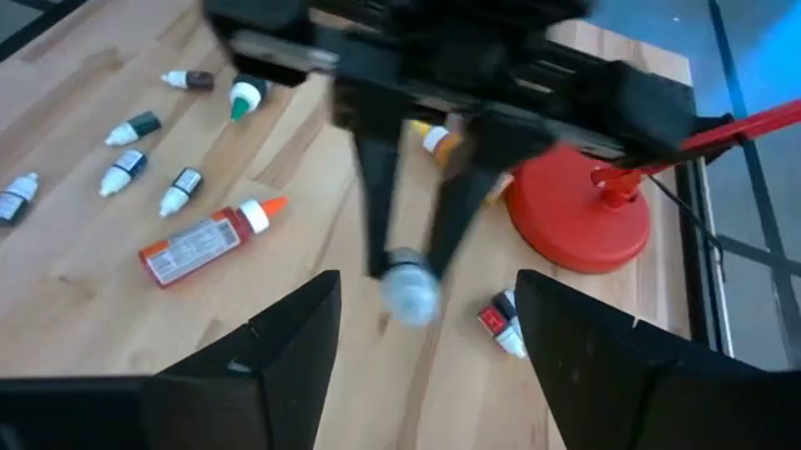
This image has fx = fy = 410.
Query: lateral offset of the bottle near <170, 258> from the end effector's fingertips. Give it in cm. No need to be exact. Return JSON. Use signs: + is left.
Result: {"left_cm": 18}
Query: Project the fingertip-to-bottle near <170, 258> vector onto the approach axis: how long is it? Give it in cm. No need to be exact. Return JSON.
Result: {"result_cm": 18}
